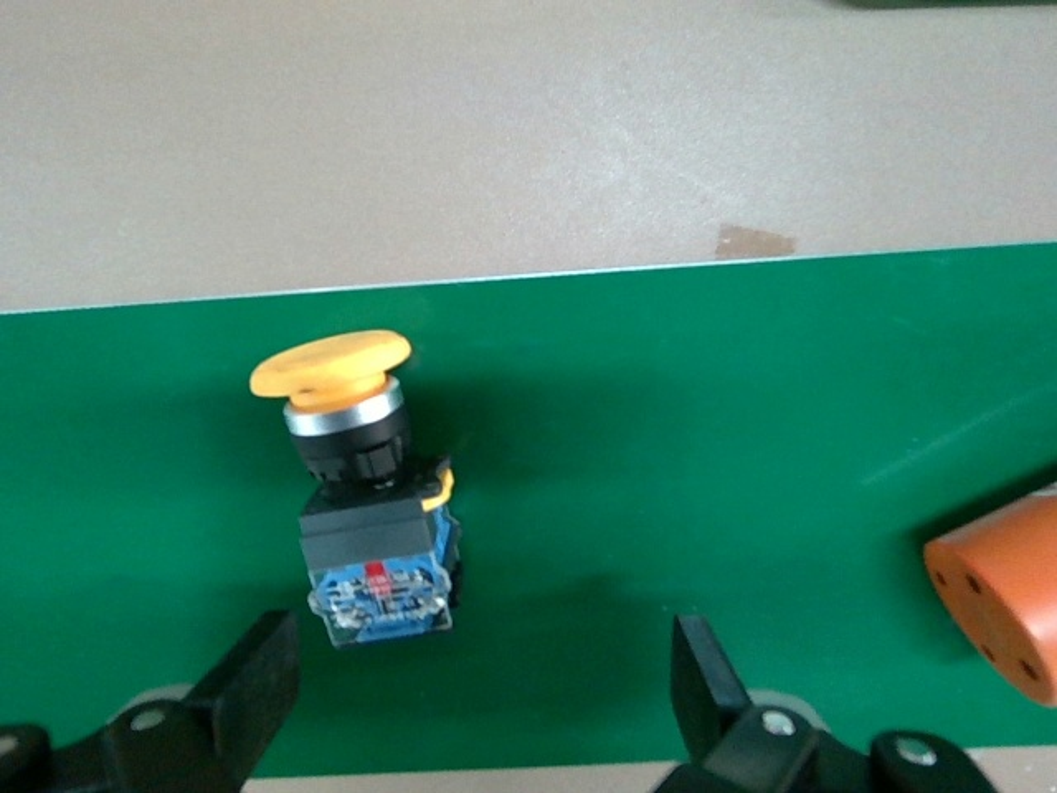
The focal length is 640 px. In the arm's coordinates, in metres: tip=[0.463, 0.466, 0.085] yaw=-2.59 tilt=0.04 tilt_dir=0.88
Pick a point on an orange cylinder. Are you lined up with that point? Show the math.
Orange cylinder: at (993, 569)
Spot straight below the gripper: (497, 593)
Error right in the picture ~ 0.124 m
Error up in the picture ~ 0.018 m
Picture right, in the arm's axes = (cos(yaw), sin(yaw)) = (cos(-2.59), sin(-2.59)) = (-0.852, -0.524)
Picture up, in the arm's axes = (-sin(yaw), cos(yaw)) = (0.524, -0.852)
Move = error right * picture right + error up * picture up = 0.124 * (-0.852, -0.524) + 0.018 * (0.524, -0.852) = (-0.096, -0.080) m
Target = tip + move = (0.463, 0.466) + (-0.096, -0.080) = (0.367, 0.386) m
Length of the move = sqrt((-0.096)**2 + (-0.080)**2) = 0.125 m
Lined up (within 0.02 m)? 0.125 >= 0.02, so no
